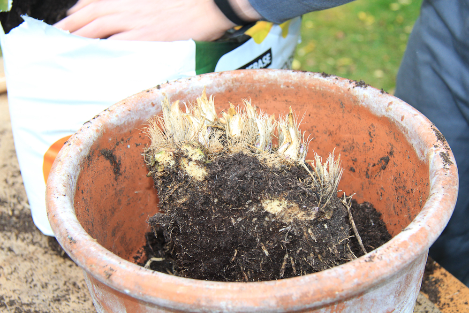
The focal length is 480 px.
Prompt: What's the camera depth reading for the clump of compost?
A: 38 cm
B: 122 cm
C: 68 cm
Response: A

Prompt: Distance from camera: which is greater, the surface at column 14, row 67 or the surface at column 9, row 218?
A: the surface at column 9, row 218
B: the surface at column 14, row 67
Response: A

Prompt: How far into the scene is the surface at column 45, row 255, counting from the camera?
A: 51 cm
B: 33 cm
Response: A

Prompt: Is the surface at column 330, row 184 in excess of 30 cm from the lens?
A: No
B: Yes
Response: B

